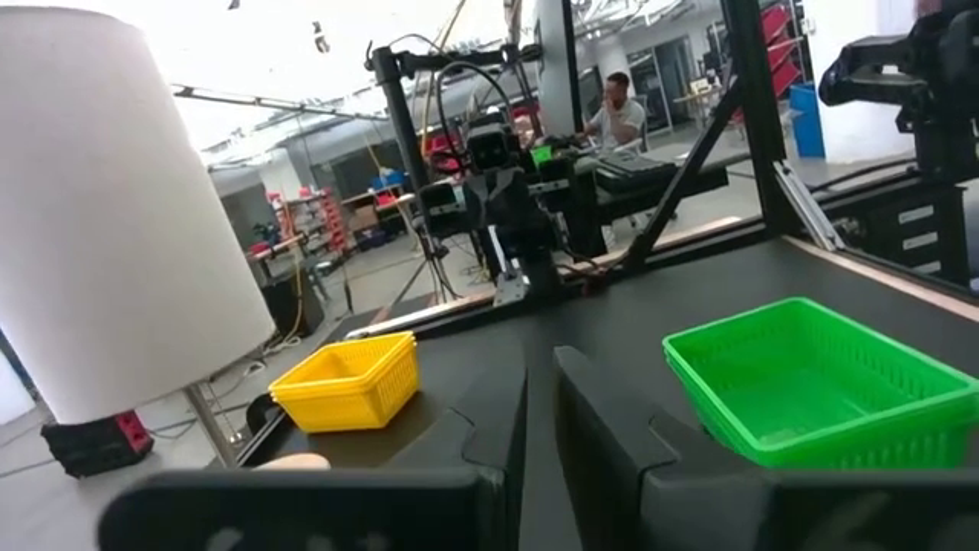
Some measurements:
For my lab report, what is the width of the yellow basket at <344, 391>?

17.1 cm

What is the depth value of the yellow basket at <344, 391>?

54.0 cm

